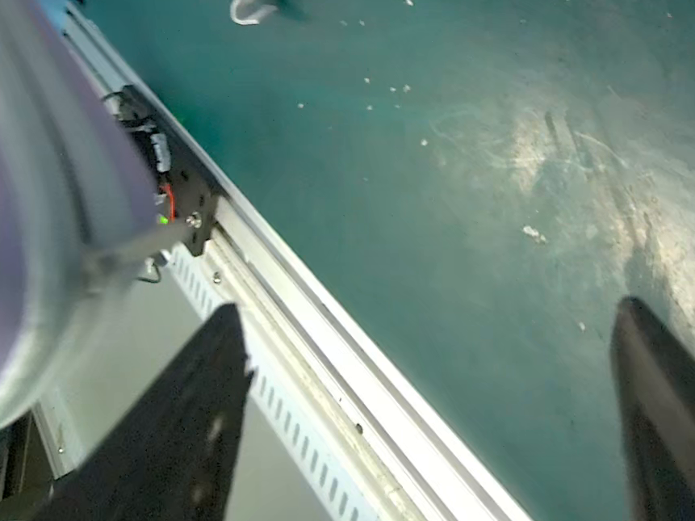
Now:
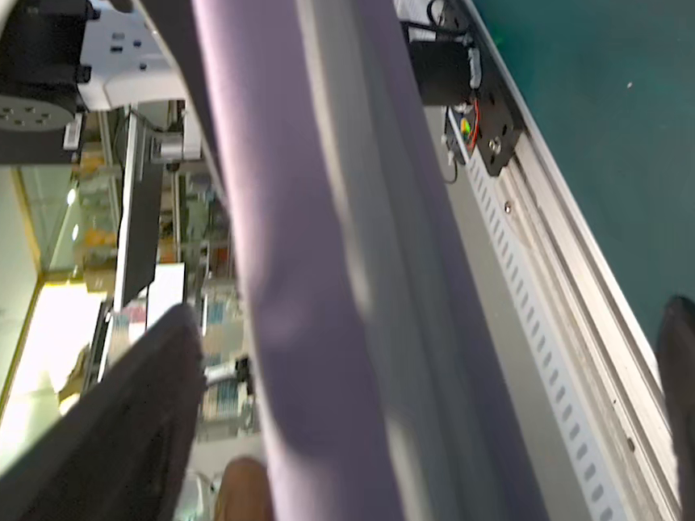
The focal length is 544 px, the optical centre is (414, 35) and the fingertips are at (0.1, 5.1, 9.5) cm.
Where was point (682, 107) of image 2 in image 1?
[339, 105]
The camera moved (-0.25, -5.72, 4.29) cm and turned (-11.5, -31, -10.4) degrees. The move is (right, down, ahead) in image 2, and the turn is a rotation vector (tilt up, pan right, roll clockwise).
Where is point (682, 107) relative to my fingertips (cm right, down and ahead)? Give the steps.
In image 1: (339, 105)
Lens distortion: small
With the camera's turn undone = (339, 105) rotated by (11.5, 31, 10.4) degrees = (643, 7)
Shift in y = 7 − 107 = -100 px
Pixels from centre = 7 − 35 = -28 px
Depth = (focal length × move down − pixels from centre × move ahead) ÷ shift = (544 × (-5.72) − (-28) × 4.29) ÷ (-100) = (-3111.68 − (-120.12)) ÷ (-100) = -2991.56 ÷ (-100) = 29.9 cm
Right of the camera ≈ 14.7 cm
Down from the camera ≈ 3.8 cm
From the fingertips = (right, down, depth) − fingertips = (14.7, 3.8, 29.9) − (0.1, 5.1, 9.5) = (14.6, -1.3, 20.4) cm
Would the fingertips close on that exact spot? no
